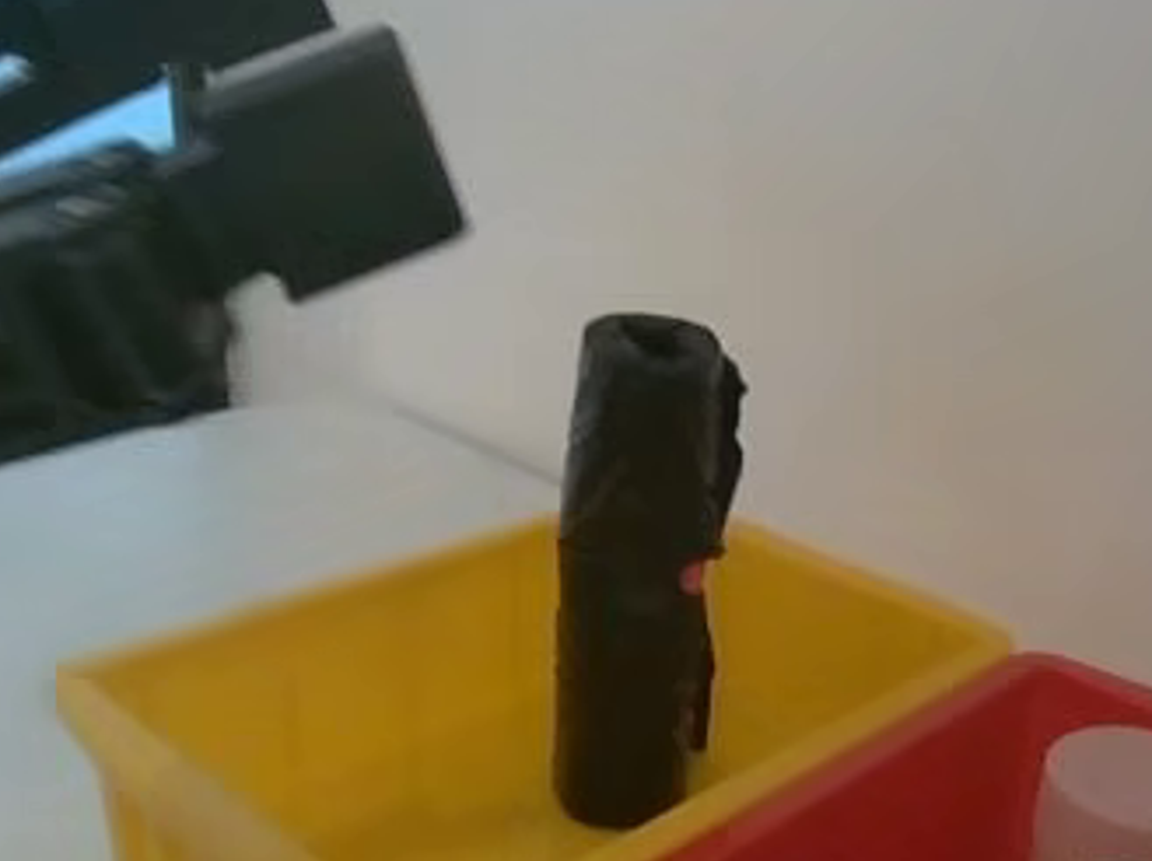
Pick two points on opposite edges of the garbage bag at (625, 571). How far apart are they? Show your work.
Actual size: about 4.4 cm
Edge pixels: (559, 563), (705, 581)
Size in pixels = sqrt((705 - 559)^2 + (581 - 563)^2) = 147 px
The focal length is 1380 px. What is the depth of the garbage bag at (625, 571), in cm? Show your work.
Depth = focal length * actual size / size in pixels = 1380 * 4.4 / 147 = 41.3 cm
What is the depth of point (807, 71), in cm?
53.6
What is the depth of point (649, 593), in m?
0.407
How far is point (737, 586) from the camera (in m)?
0.503
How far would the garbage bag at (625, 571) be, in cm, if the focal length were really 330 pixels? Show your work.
Depth = focal length * actual size / size in pixels = 330 * 4.4 / 147 = 9.9 cm
